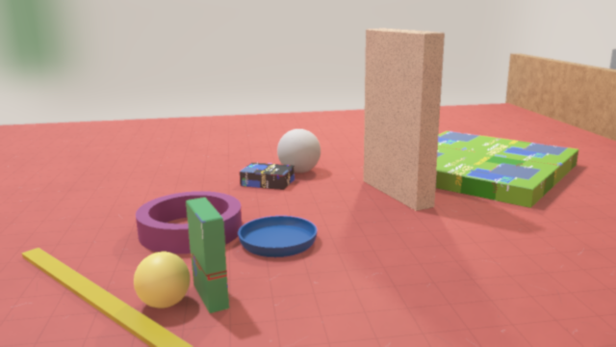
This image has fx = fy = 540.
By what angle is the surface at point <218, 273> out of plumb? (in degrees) about 0 degrees
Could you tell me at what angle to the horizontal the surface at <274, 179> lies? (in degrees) about 89 degrees
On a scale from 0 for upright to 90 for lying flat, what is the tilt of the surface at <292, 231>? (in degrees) about 90 degrees
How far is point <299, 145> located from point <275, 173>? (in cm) about 5.4 centimeters
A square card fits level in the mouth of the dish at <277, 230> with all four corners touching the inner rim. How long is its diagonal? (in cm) about 6.9 centimeters
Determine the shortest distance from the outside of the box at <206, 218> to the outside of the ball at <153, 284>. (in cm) about 0.6 centimeters
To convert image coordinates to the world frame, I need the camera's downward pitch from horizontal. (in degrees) about 18 degrees
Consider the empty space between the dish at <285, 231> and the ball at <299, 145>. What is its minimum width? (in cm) about 15.0 centimeters
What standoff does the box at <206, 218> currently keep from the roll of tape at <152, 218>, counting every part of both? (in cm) about 5.7 centimeters
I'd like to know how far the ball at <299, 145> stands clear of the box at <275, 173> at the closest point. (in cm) about 0.6 centimeters
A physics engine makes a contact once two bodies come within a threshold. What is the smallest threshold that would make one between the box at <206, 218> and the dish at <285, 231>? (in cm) about 5.1 centimeters
